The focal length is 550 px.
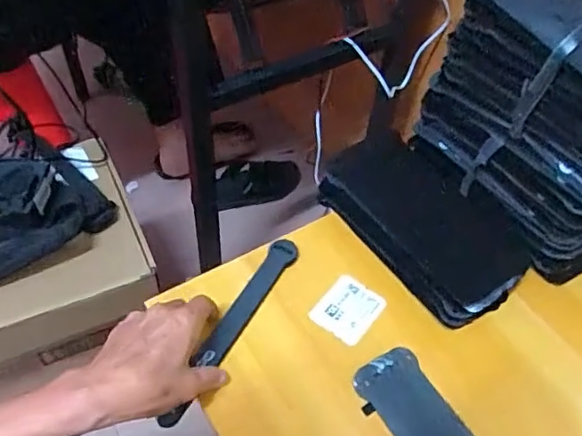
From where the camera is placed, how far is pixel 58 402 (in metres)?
0.338

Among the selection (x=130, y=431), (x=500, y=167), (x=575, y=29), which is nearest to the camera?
(x=575, y=29)

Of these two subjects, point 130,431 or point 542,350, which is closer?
point 542,350

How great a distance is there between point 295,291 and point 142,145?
0.867 m

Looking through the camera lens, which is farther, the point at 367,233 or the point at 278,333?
the point at 367,233

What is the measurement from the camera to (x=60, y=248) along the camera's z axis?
69.5cm

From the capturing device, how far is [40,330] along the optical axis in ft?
2.140

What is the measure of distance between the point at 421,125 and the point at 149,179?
0.862m

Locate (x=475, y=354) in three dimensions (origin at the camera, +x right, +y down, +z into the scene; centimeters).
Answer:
(16.0, 11.9, 47.4)

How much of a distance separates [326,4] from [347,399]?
631mm

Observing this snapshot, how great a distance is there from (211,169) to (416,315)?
0.910 metres

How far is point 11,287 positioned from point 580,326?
2.030ft

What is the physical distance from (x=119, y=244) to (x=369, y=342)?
380 millimetres

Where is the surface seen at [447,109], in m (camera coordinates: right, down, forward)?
(0.158, -0.110, 0.553)

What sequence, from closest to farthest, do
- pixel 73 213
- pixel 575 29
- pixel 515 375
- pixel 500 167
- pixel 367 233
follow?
pixel 575 29 → pixel 515 375 → pixel 500 167 → pixel 367 233 → pixel 73 213

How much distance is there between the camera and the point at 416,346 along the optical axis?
47.4 centimetres

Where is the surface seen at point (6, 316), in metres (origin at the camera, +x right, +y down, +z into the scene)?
(-0.327, 0.113, 0.628)

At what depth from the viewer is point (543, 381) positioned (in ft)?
1.506

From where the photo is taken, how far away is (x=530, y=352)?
1.549ft

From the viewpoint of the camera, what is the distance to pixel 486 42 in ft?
1.579

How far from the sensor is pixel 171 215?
1.266 m

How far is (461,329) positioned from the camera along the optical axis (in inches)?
19.17

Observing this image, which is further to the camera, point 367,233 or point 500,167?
point 367,233
